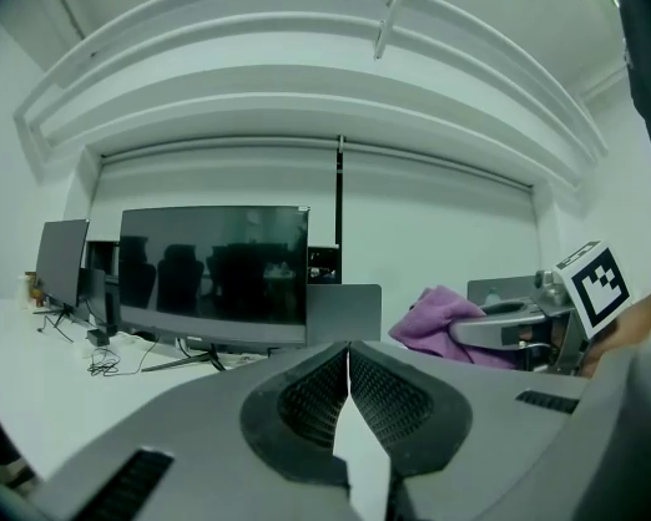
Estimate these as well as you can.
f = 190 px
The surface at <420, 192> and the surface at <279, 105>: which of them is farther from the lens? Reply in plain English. In this photo, of the surface at <420, 192> and the surface at <279, 105>, the more distant one is the surface at <420, 192>.
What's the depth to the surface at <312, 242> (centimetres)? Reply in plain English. The estimated depth of the surface at <312, 242> from the camera is 90.6 cm.
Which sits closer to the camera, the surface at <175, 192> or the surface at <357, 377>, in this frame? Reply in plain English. For the surface at <175, 192> versus the surface at <357, 377>, closer to the camera is the surface at <357, 377>.
